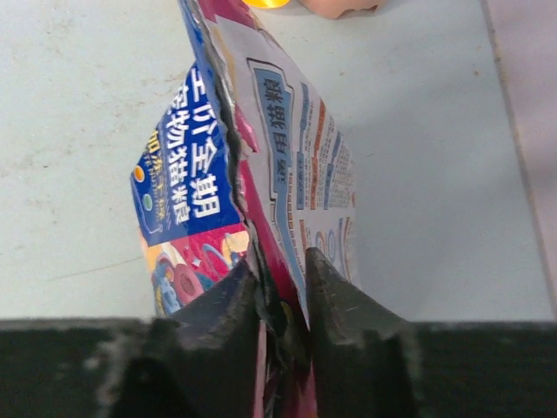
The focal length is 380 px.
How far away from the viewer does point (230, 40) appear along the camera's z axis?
6.10 inches

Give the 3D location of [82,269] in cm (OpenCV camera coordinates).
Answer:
(-19.0, 5.9, 36.4)

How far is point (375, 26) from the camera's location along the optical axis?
18.60 inches

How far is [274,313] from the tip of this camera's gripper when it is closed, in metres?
0.031

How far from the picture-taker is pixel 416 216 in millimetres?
477

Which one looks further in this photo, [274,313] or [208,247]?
[208,247]

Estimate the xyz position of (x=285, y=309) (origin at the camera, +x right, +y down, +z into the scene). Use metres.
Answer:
(0.003, 0.034, 0.125)

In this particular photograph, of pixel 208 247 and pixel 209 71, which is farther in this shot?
pixel 208 247

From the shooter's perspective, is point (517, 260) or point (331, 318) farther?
point (517, 260)

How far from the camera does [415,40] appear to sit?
490 mm

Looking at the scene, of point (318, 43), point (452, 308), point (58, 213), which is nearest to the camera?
point (58, 213)

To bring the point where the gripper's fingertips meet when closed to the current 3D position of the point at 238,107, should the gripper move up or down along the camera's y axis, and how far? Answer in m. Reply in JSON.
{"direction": "up", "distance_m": 0.056}

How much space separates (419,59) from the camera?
1.608 feet

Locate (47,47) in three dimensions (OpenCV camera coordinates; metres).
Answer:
(-0.224, -0.157, 0.364)

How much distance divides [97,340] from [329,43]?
18.74 inches

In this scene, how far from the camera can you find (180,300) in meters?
0.226

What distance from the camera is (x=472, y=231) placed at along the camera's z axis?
1.647ft

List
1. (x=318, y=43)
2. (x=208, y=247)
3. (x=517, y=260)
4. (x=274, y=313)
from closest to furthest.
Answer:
(x=274, y=313), (x=208, y=247), (x=318, y=43), (x=517, y=260)

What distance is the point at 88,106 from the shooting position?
37.3 centimetres

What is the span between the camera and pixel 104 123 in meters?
0.376

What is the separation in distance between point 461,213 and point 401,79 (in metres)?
0.195

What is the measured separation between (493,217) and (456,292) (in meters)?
0.120

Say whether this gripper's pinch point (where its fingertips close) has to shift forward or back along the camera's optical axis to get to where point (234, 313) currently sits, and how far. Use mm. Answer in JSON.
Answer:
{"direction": "back", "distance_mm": 62}

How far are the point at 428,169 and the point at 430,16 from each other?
0.682 ft

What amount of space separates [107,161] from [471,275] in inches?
18.43

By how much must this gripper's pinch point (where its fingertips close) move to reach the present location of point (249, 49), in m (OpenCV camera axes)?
(-0.015, -0.089, 0.017)

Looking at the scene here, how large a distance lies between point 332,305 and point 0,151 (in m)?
0.383
